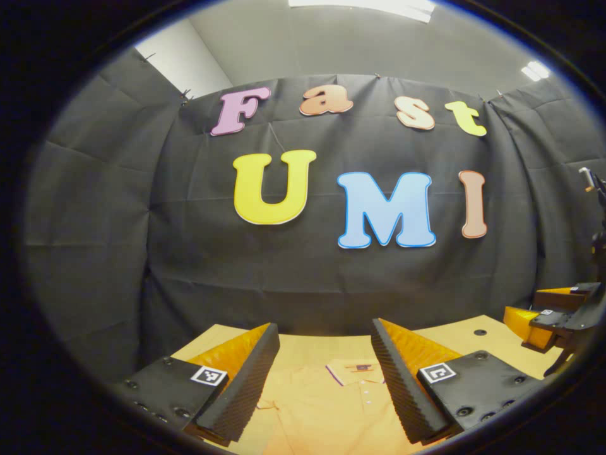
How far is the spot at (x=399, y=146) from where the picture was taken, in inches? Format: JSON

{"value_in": 31.8}

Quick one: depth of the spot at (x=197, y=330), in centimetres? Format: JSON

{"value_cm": 78.2}

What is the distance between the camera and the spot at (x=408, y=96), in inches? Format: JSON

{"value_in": 33.9}

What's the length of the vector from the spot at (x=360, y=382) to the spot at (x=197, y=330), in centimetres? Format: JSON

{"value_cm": 81.1}

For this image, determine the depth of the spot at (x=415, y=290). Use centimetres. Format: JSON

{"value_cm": 67.9}

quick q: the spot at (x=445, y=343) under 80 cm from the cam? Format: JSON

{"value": true}

